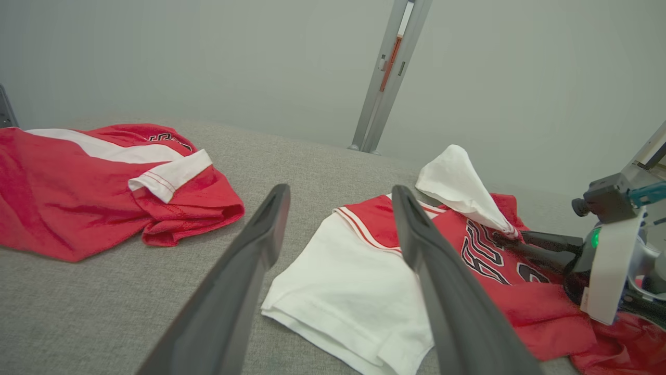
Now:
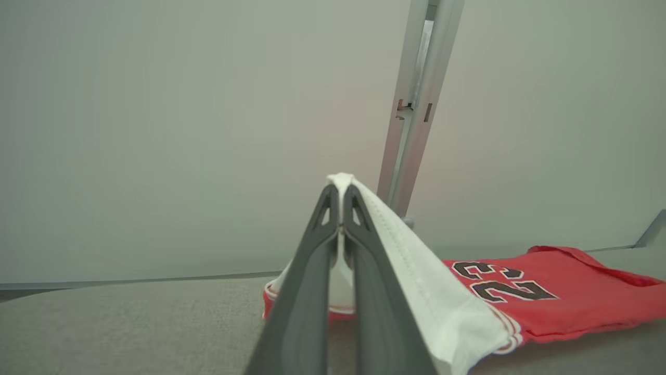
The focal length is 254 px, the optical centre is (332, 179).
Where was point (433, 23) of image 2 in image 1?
[413, 5]
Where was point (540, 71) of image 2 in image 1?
[486, 52]
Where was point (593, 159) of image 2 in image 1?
[524, 132]
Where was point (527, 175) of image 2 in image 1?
[470, 133]
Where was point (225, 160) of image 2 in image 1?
[253, 77]
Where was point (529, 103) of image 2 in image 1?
[476, 76]
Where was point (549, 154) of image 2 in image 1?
[488, 120]
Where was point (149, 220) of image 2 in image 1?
[188, 115]
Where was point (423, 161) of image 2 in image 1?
[393, 106]
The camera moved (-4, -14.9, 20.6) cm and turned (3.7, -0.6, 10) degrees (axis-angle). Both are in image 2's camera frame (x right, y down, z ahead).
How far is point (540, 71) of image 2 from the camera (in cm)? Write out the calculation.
Match in image 1: (486, 52)
Lens distortion: too large to triangulate
Depth: about 45.0 cm
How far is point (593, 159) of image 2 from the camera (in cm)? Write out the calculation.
Match in image 1: (524, 132)
Lens distortion: too large to triangulate
Depth: about 56.0 cm
